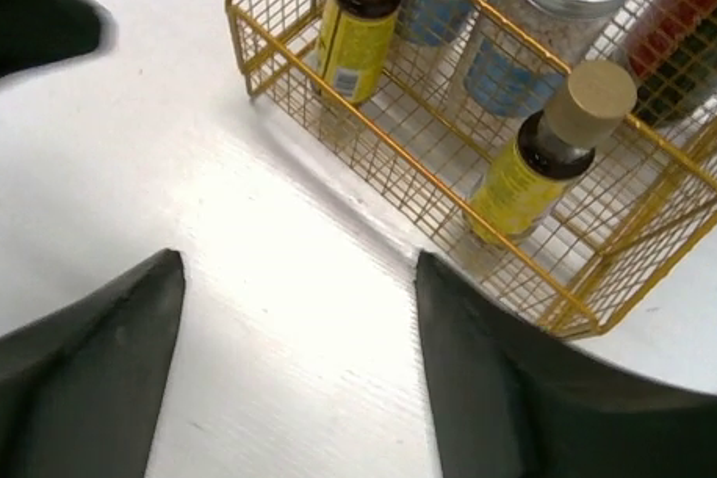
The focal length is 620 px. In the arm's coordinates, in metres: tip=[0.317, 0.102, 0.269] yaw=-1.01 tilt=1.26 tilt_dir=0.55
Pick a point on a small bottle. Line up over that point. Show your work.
Small bottle: at (551, 152)
Spot straight below the gripper: (309, 370)
Gap right in the image ≈ 0.109 m
Gap up in the image ≈ 0.079 m
Image right, in the arm's axes = (cos(yaw), sin(yaw)) = (cos(-1.01), sin(-1.01)) = (0.532, -0.847)
Image up, in the arm's axes = (-sin(yaw), cos(yaw)) = (0.847, 0.532)
Move = gap right × image right + gap up × image up = 0.109 × (0.532, -0.847) + 0.079 × (0.847, 0.532) = (0.125, -0.050) m
Target = tip + move = (0.317, 0.102) + (0.125, -0.050) = (0.442, 0.052) m
Length of the move = √(0.125² + (-0.050)²) = 0.135 m
Lined up already (within 0.02 m)? 0.135 ≥ 0.02, so no
